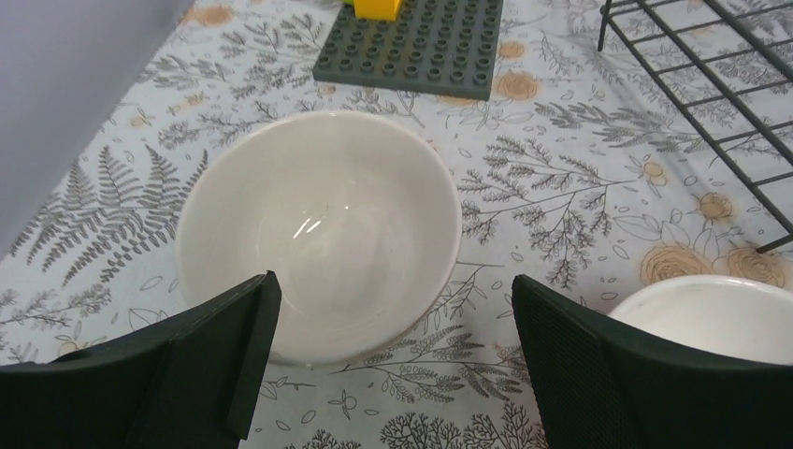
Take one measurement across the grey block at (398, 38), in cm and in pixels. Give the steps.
True span ≈ 12.5 cm
Endpoints: (331, 31), (496, 50)
Span in pixels = sqrt((496 - 331)^2 + (50 - 31)^2) = 166 px
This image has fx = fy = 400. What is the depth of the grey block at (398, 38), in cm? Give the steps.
Depth = focal length * true span / span in pixels = 400 * 12.5 / 166 = 30.1 cm
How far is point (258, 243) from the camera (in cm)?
19.6
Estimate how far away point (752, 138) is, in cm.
25.2
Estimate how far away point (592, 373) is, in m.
0.09
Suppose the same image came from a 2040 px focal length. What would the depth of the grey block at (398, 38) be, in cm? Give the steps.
Depth = focal length * true span / span in pixels = 2040 * 12.5 / 166 = 153.6 cm
